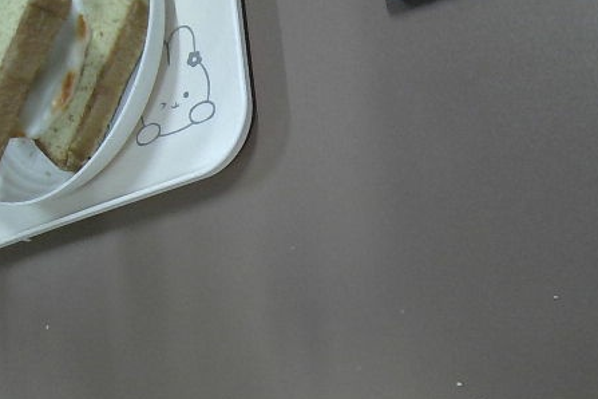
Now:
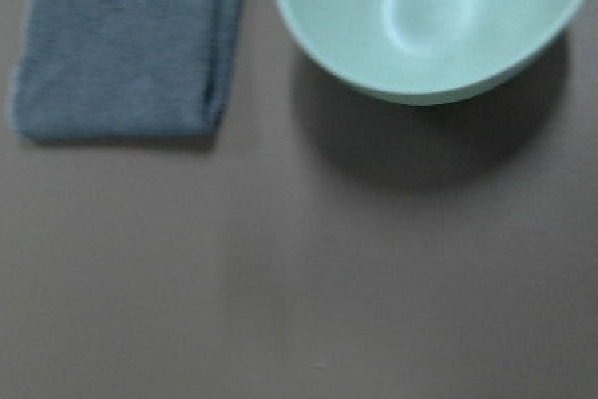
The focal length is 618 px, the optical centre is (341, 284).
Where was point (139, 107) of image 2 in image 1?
out of view
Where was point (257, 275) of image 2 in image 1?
out of view
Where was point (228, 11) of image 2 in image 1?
out of view
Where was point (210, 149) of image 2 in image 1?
out of view
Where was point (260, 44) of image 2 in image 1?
out of view
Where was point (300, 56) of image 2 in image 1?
out of view
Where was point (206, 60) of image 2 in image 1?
out of view
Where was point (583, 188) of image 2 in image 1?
out of view
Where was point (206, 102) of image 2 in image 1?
out of view
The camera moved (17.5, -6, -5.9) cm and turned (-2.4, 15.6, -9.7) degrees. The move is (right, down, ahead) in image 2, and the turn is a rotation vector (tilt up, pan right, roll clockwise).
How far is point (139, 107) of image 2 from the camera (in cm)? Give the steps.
In image 1: out of view, so can't triangulate
Depth ≈ 32.6 cm
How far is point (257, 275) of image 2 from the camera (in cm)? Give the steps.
In image 1: out of view, so can't triangulate
Depth ≈ 30.9 cm
